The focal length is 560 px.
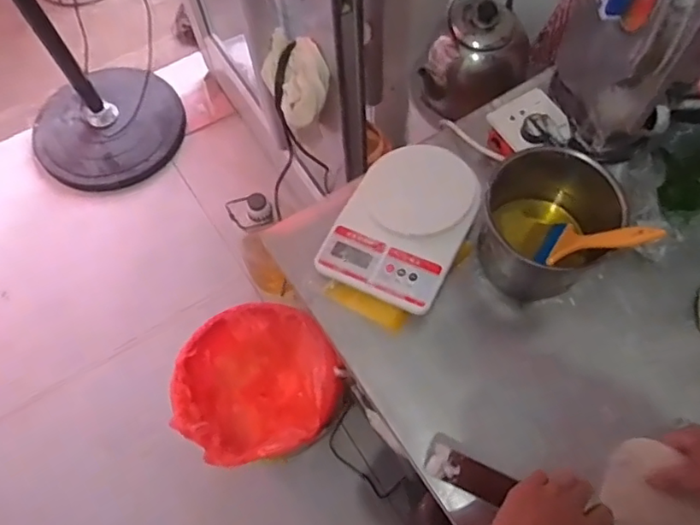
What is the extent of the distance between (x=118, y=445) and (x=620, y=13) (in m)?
1.462

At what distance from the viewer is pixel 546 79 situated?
0.814m

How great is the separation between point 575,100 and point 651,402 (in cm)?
39.8

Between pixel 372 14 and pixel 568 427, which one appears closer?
pixel 568 427

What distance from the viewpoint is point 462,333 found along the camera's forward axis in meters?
0.659

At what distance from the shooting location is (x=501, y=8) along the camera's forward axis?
110.1 cm

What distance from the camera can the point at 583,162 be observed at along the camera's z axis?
62.8 centimetres

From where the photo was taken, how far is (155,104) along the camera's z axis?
5.673ft

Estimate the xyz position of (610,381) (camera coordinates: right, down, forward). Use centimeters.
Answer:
(30.5, 13.9, 62.5)

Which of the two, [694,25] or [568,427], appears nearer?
[694,25]

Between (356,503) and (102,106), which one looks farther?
(102,106)

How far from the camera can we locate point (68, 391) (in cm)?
148.3

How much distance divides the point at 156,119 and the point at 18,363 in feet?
2.517

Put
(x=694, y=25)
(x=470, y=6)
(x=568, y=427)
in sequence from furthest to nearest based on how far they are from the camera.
(x=470, y=6), (x=568, y=427), (x=694, y=25)

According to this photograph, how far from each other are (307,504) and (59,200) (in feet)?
3.688

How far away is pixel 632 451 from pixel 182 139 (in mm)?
1503

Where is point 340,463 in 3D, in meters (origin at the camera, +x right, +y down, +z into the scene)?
(-0.019, 0.477, 1.307)

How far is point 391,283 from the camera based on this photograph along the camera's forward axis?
0.655m

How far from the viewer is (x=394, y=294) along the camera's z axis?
0.639 meters

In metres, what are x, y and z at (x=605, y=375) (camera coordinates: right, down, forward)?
(0.300, 0.132, 0.627)

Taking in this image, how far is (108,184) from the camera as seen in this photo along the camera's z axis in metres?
1.680

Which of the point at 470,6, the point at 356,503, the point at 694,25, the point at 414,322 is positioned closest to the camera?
the point at 694,25

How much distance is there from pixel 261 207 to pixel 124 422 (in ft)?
2.363
